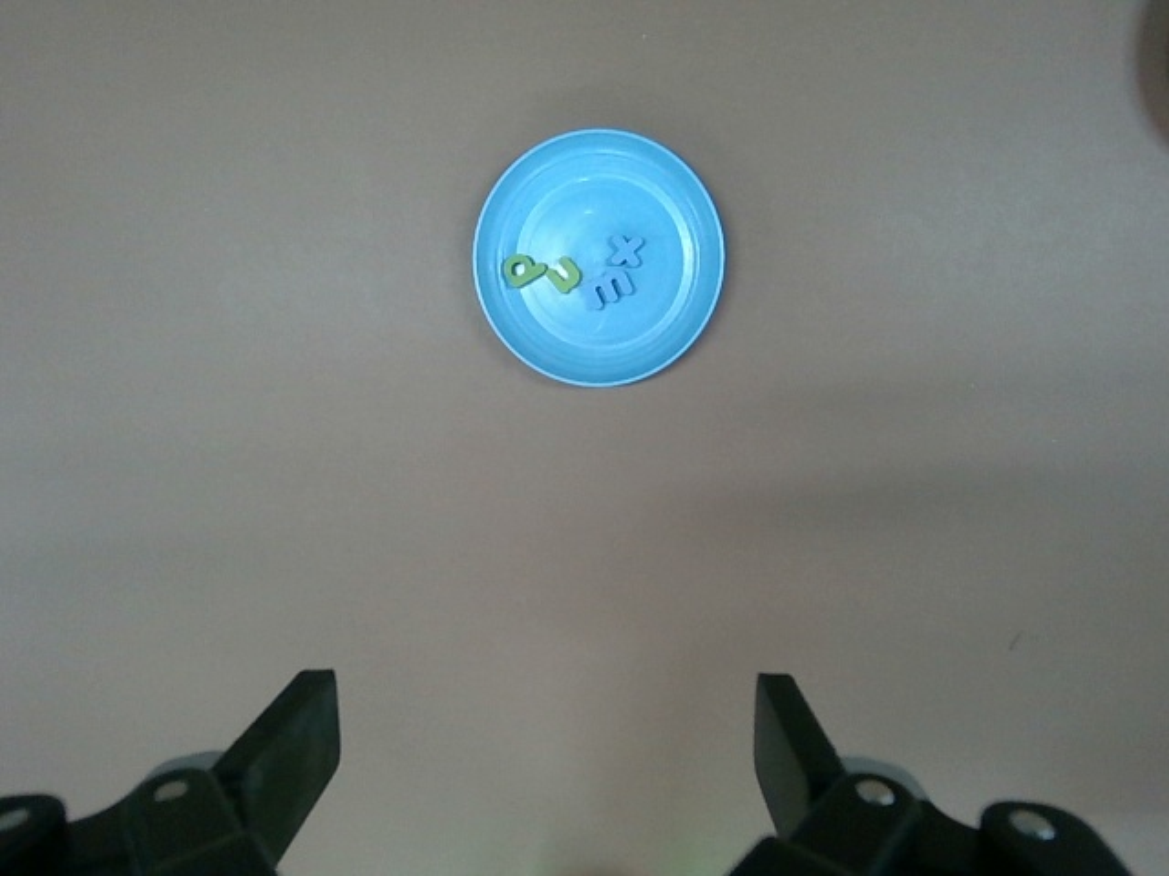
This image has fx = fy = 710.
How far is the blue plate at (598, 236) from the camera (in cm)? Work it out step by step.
Actual size ~ 19.9 cm
Edges: (599, 130), (599, 385)
Apparent size = 385 - 130 = 255 px
Distance from the camera = focal length * actual size / apparent size = 710 * 19.9 / 255 = 55.4 cm
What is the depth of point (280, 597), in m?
0.65
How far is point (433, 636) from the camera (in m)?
0.65
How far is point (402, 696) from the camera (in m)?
0.66
